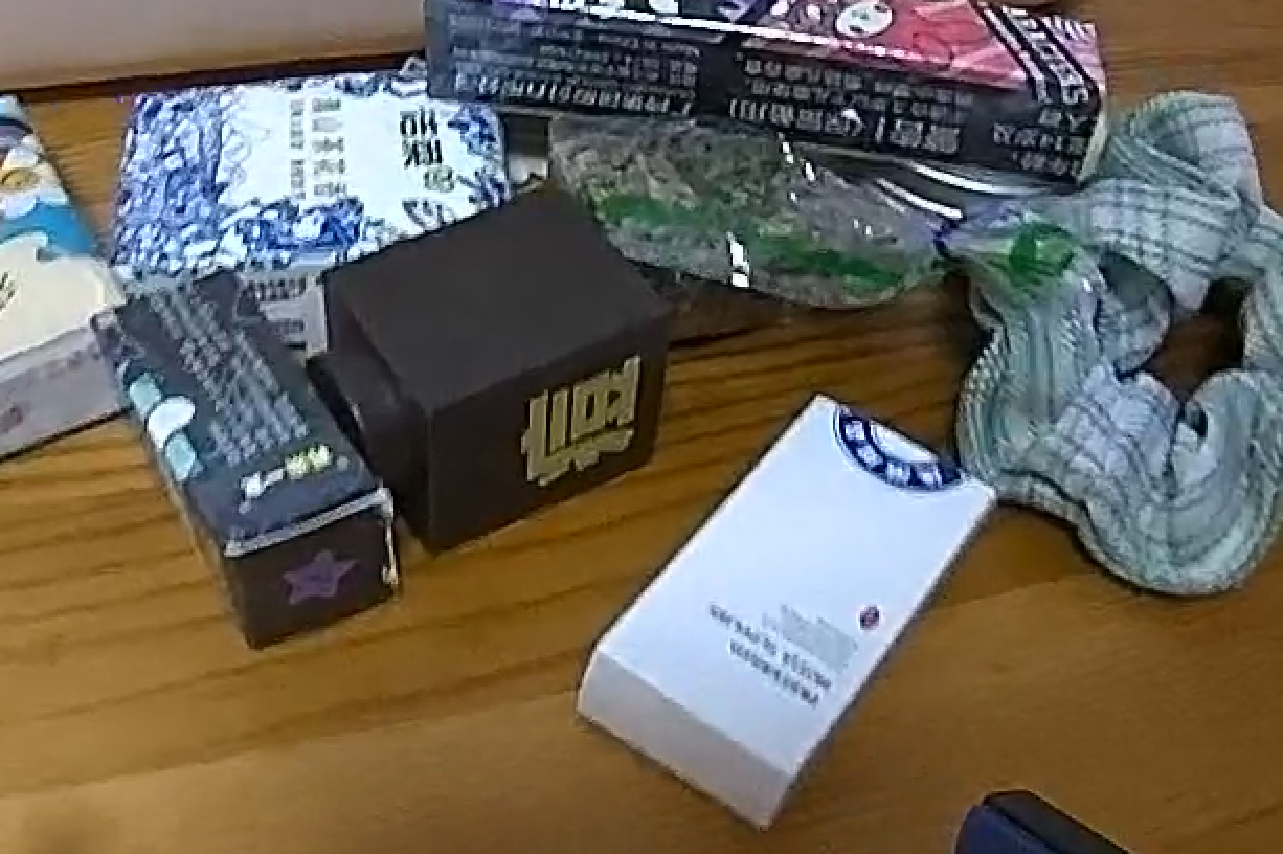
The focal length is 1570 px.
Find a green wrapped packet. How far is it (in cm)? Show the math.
Location: (752, 218)
Opposite edges: (548, 177), (939, 250)
Apparent span = sqrt((939 - 548)^2 + (250 - 177)^2) = 398 px
Real span: about 6.1 cm
Depth = focal length * real span / apparent span = 1570 * 6.1 / 398 = 24.1 cm
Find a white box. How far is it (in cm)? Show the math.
Location: (781, 605)
Opposite edges: (694, 535), (879, 667)
Apparent span = sqrt((879 - 694)^2 + (667 - 535)^2) = 227 px
Real span: about 3.1 cm
Depth = focal length * real span / apparent span = 1570 * 3.1 / 227 = 21.4 cm
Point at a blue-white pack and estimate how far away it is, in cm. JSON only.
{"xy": [310, 164], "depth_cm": 25.1}
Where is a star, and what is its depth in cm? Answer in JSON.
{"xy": [317, 576], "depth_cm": 20.9}
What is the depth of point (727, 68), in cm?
24.4
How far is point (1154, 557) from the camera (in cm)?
21.8
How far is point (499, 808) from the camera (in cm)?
19.9
